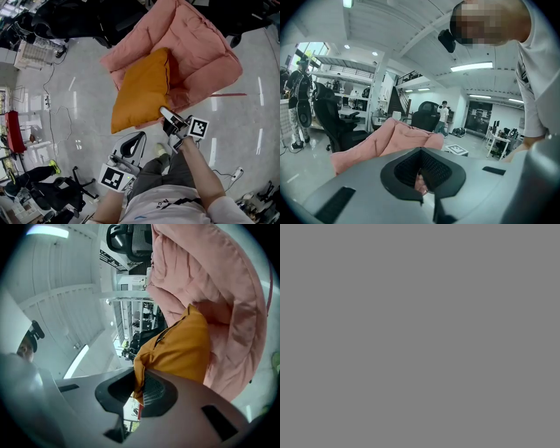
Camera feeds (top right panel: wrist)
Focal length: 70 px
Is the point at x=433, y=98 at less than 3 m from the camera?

No.

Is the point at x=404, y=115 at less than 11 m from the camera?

Yes.

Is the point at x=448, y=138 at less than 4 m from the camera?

Yes.

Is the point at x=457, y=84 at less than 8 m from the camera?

Yes.

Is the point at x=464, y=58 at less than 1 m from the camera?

No.

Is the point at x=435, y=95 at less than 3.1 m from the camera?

No.

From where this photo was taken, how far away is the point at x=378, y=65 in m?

The point at x=378, y=65 sits about 1.50 m away.

